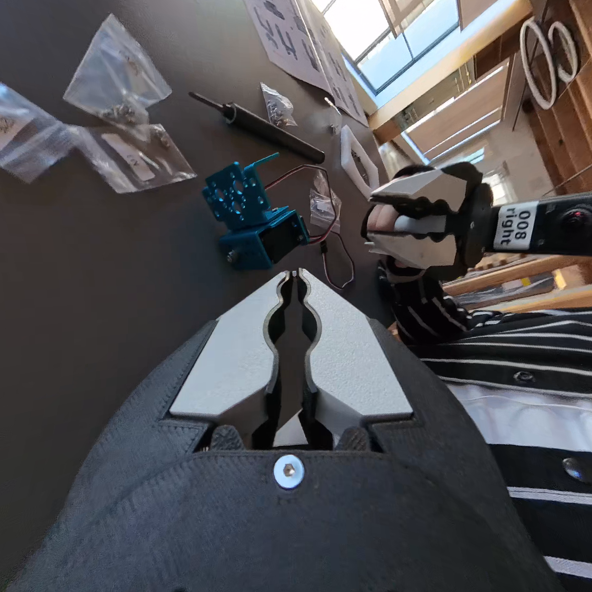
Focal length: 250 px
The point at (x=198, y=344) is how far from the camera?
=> Approx. 0.09 meters
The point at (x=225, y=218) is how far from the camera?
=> Approx. 0.18 meters
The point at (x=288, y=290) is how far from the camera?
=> Approx. 0.13 meters
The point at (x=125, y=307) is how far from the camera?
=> Approx. 0.13 meters
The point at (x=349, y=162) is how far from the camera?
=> Approx. 0.42 meters
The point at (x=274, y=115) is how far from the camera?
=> Approx. 0.29 meters
